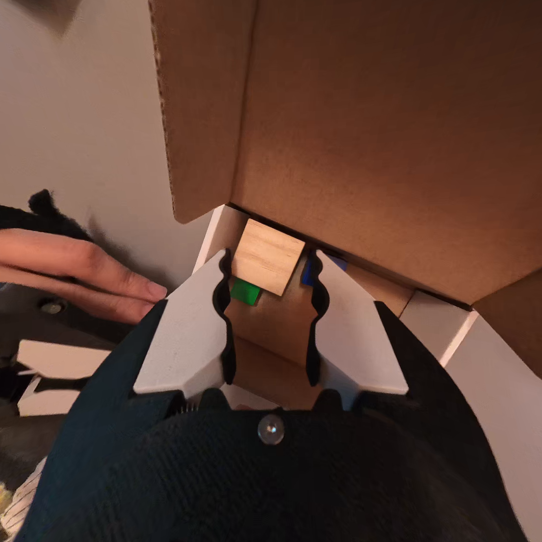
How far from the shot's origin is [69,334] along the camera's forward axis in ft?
0.302

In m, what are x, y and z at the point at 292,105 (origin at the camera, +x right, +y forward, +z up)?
(0.008, 0.080, 0.058)

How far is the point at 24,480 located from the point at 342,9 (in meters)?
0.404

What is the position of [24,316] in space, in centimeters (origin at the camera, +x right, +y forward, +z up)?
(-9.0, 8.3, -1.6)

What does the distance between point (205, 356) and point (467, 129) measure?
0.347ft

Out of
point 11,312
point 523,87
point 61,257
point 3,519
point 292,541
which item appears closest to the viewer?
point 292,541

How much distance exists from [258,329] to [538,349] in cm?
15.9

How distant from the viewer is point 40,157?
0.623 feet

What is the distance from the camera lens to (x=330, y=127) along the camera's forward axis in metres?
0.081

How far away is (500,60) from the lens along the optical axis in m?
0.058

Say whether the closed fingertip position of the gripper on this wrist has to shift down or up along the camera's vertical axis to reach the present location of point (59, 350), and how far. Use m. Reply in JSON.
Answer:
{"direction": "down", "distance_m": 0.048}

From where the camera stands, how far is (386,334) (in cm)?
7.7

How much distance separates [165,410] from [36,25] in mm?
296

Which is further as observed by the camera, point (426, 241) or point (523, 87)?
point (426, 241)

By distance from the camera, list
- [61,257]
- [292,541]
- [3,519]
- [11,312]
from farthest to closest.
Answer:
[3,519] → [61,257] → [11,312] → [292,541]

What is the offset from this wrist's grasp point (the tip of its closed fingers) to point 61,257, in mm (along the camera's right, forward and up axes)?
(-101, -43, -8)

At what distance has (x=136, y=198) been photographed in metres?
0.189

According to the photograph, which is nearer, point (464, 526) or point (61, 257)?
point (464, 526)

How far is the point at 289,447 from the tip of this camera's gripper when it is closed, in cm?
11.7

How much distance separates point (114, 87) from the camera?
177mm

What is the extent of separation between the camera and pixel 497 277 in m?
0.103

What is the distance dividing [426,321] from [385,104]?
0.145m

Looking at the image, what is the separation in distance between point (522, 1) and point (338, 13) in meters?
0.040

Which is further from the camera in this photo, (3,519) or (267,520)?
(3,519)

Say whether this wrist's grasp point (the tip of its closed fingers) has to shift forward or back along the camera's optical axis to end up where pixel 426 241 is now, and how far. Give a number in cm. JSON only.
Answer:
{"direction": "back", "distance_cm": 5.1}

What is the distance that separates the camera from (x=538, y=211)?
7.9 centimetres

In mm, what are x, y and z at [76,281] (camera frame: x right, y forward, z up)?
(-105, 122, -6)
